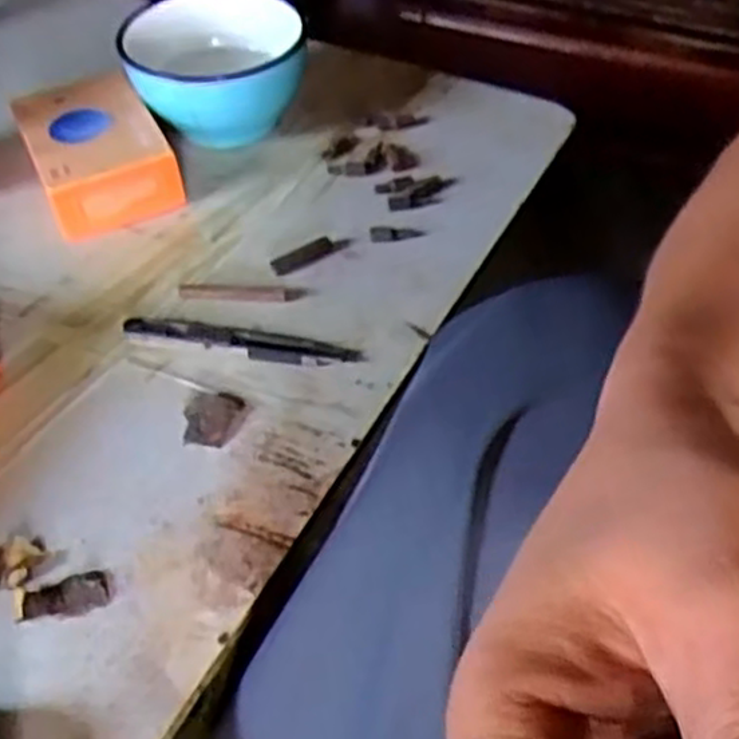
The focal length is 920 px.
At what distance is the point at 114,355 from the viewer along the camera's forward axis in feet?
1.915

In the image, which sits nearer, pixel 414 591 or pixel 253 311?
pixel 414 591

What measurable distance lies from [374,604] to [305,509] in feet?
0.423

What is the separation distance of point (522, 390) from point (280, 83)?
446 millimetres

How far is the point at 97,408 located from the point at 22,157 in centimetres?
29.6

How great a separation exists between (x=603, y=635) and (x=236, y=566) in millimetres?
337

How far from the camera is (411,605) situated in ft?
1.203

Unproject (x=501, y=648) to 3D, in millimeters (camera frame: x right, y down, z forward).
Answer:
(25, 52, 170)

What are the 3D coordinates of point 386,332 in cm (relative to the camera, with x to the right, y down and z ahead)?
(1.1, -2.3, 58.8)

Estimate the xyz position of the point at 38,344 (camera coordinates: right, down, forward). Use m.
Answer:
(-0.209, -0.016, 0.598)

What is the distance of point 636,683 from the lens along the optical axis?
165mm

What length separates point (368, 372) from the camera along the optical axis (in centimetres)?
56.7

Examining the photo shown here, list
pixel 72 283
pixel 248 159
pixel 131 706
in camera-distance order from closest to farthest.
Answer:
pixel 131 706
pixel 72 283
pixel 248 159

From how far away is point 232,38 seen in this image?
765 mm

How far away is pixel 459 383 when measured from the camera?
13.33 inches

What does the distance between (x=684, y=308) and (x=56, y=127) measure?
55.5cm

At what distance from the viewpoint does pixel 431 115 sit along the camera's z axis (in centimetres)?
75.5

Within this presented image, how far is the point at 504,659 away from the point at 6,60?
2.896ft

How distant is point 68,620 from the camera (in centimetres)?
46.3

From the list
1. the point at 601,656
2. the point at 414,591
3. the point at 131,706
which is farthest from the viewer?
the point at 131,706

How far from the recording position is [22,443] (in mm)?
542

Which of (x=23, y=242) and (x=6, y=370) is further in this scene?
(x=23, y=242)

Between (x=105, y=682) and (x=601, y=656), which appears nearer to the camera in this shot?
(x=601, y=656)
